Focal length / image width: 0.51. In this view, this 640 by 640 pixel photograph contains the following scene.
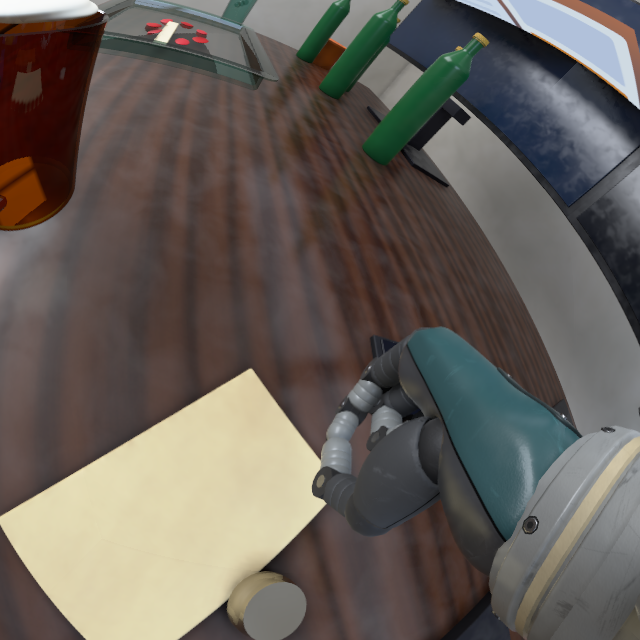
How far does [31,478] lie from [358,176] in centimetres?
59.2

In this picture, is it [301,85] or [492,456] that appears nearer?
[492,456]

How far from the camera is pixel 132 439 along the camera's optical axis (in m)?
0.156

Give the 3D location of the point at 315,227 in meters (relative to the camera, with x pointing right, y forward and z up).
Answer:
(-0.005, 0.376, 0.110)

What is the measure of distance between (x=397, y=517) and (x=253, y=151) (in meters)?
0.439

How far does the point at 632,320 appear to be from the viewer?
41.4 centimetres

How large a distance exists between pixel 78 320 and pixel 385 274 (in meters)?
0.344

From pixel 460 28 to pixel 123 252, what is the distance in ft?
3.896

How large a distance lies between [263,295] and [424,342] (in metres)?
0.182

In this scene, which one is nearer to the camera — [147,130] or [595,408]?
[147,130]

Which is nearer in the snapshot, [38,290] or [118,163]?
[38,290]

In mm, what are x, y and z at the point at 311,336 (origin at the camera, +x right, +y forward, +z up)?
(-7, 285, -15)

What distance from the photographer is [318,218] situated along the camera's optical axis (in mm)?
390

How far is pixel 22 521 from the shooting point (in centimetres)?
9.3

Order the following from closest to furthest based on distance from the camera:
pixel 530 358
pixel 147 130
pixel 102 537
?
1. pixel 102 537
2. pixel 147 130
3. pixel 530 358

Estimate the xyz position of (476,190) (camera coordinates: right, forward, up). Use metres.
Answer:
(0.863, 1.541, 0.714)

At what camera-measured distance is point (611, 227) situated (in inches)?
17.39

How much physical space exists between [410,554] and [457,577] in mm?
78

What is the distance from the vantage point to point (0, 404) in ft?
0.393

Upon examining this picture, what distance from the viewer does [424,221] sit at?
1.970ft

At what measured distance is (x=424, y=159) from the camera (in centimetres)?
89.2

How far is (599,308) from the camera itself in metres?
1.020

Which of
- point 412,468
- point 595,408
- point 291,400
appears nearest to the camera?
point 412,468
